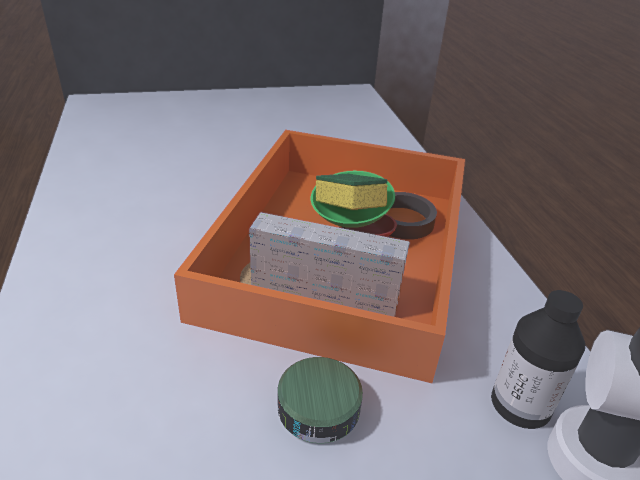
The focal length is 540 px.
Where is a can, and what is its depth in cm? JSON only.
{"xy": [319, 399], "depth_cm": 52.6}
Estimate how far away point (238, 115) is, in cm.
113.1
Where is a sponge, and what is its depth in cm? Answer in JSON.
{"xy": [351, 191], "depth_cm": 69.3}
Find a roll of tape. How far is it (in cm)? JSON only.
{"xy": [418, 207], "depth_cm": 85.7}
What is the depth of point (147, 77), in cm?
118.8
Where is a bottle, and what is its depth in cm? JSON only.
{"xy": [540, 362], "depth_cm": 49.9}
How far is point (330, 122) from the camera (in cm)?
112.6
